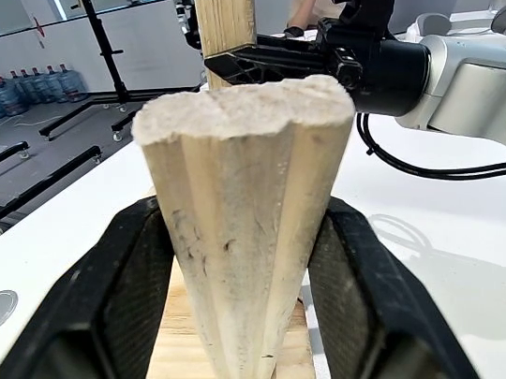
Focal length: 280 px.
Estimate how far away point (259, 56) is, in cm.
18.2
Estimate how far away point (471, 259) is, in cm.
26.6
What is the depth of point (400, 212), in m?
0.326
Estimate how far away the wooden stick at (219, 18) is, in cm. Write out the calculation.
Physical size ≈ 3.7 cm
Opposite edges: (197, 22), (254, 13)
Size in pixels = √((254 - 197)² + (22 - 13)²) = 58 px
Distance = focal length · physical size / size in pixels = 280 · 3.7 / 58 = 17.9 cm
